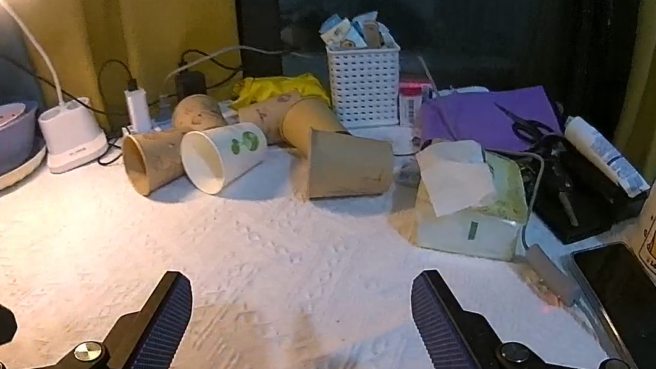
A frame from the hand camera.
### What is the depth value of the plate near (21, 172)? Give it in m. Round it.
0.44 m

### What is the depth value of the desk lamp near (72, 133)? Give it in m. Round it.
0.51 m

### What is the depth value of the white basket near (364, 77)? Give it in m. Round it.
0.52 m

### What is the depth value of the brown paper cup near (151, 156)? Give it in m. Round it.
0.40 m

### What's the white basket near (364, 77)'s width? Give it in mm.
98 mm

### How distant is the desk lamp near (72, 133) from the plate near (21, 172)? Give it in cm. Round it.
10 cm

